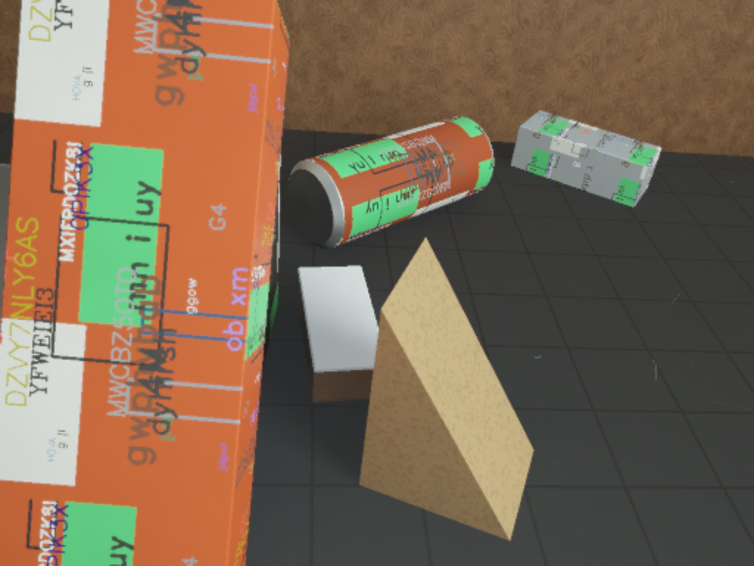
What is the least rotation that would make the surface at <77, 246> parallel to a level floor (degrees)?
57°
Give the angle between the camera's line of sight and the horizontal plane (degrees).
36°
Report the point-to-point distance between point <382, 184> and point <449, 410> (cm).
18.4 cm
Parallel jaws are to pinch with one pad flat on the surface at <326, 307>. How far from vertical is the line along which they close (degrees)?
0°
